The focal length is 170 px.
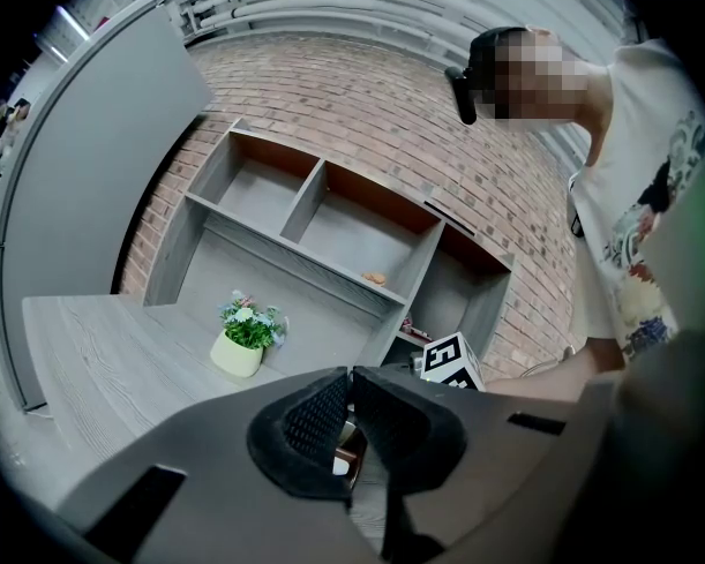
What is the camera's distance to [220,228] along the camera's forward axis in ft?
1.429

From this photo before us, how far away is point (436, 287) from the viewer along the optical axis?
1.617 feet

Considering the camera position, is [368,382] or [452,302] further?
[452,302]

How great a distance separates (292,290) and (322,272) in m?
0.099

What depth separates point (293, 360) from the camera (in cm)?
46.1

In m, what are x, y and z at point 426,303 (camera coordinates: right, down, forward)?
(0.218, 0.064, 0.490)

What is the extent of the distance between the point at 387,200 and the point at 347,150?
0.914 ft

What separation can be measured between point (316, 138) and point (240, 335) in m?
0.646

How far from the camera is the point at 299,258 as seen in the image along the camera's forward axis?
0.446 metres

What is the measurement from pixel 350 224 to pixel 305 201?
152 millimetres

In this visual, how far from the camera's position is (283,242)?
334 millimetres

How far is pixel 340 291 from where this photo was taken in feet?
1.504

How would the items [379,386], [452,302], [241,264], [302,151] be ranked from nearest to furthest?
1. [379,386]
2. [302,151]
3. [241,264]
4. [452,302]

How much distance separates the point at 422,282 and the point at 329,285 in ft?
0.885

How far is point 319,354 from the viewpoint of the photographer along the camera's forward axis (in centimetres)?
46.6

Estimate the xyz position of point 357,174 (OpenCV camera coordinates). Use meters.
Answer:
(0.010, -0.239, 0.353)

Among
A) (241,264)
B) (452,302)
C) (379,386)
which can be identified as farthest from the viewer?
(452,302)

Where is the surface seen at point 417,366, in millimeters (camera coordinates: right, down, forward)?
(93, 121, 228)

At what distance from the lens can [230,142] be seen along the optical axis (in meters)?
0.352

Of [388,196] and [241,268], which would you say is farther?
[241,268]

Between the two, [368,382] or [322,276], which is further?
[322,276]

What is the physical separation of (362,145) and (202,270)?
66.0 centimetres

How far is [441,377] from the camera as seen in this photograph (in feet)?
0.564
